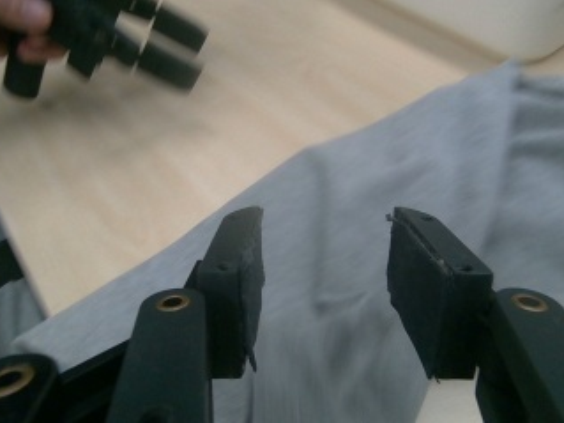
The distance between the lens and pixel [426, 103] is 289 millimeters.
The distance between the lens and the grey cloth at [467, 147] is 261 millimeters.
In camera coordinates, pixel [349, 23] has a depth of 361 millimeters.
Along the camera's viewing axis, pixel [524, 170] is 246 millimeters out.
